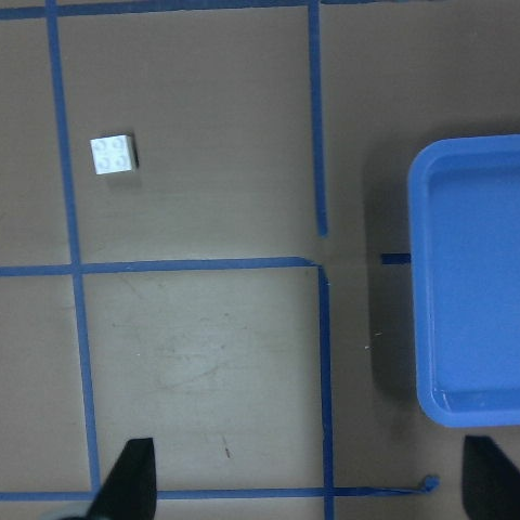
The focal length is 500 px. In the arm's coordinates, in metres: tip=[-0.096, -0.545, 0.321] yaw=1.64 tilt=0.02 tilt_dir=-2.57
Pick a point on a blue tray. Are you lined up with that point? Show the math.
Blue tray: pixel (514, 211)
Going straight down, the gripper lands at: (292, 289)
Error right in the picture: about 0.210 m
Error up in the picture: about 0.071 m
Picture right, in the arm's axes = (cos(yaw), sin(yaw)) = (cos(1.64), sin(1.64)) = (-0.069, 0.998)
Picture up, in the arm's axes = (-sin(yaw), cos(yaw)) = (-0.998, -0.069)
Move = error right * picture right + error up * picture up = 0.210 * (-0.069, 0.998) + 0.071 * (-0.998, -0.069) = (-0.085, 0.205) m
New position = tip + move = (-0.096, -0.545) + (-0.085, 0.205) = (-0.181, -0.340) m
Length of the move = sqrt((-0.085)^2 + 0.205^2) = 0.222 m
Lined up (within 0.02 m)? 0.222 >= 0.02, so no
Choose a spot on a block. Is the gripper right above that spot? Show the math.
Block: pixel (112, 152)
Going straight down, the gripper lands at: (292, 289)
Error right in the picture: about -0.165 m
Error up in the picture: about 0.136 m
Picture right, in the arm's axes = (cos(yaw), sin(yaw)) = (cos(1.64), sin(1.64)) = (-0.069, 0.998)
Picture up, in the arm's axes = (-sin(yaw), cos(yaw)) = (-0.998, -0.069)
Move = error right * picture right + error up * picture up = -0.165 * (-0.069, 0.998) + 0.136 * (-0.998, -0.069) = (-0.124, -0.174) m
New position = tip + move = (-0.096, -0.545) + (-0.124, -0.174) = (-0.220, -0.719) m
Length of the move = sqrt((-0.124)^2 + (-0.174)^2) = 0.214 m
Lined up (within 0.02 m)? 0.214 >= 0.02, so no
